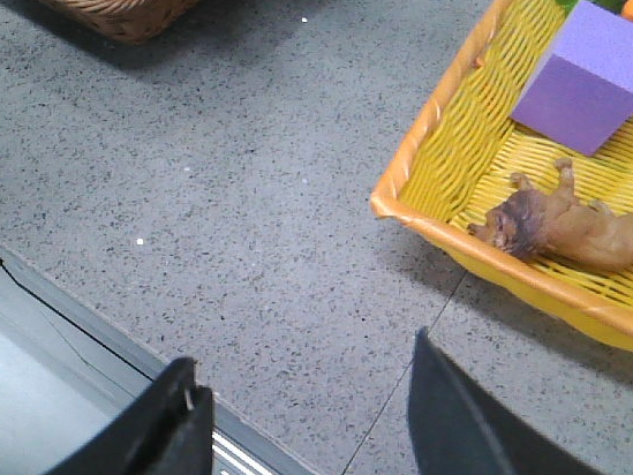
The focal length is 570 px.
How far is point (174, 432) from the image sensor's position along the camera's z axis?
0.294ft

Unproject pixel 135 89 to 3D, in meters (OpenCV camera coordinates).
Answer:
(-0.136, -0.111, 0.423)

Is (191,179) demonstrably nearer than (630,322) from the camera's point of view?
No

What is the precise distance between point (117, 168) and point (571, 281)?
0.294 metres

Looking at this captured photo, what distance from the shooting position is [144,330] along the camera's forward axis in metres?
0.317

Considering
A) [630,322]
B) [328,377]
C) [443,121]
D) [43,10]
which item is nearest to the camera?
[630,322]

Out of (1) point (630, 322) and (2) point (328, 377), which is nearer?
(1) point (630, 322)

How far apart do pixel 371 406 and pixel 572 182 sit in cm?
17.2

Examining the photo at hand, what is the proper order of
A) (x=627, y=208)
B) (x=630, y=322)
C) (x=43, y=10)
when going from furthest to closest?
1. (x=43, y=10)
2. (x=627, y=208)
3. (x=630, y=322)

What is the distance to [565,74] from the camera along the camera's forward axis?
1.142 ft

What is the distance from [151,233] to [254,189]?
0.072 metres

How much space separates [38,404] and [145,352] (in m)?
0.961

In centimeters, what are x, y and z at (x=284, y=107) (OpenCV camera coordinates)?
(-2.4, -9.5, 41.7)

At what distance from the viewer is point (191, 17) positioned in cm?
46.8

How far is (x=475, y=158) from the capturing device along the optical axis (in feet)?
1.188

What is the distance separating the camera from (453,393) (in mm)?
92

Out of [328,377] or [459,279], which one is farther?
[459,279]

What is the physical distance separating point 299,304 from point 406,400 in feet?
0.259

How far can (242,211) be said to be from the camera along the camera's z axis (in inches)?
14.36

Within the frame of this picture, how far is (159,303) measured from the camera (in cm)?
32.6

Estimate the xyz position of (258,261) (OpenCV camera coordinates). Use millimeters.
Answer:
(-35, 14, 345)

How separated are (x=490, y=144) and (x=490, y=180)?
0.080 ft

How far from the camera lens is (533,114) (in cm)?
38.0
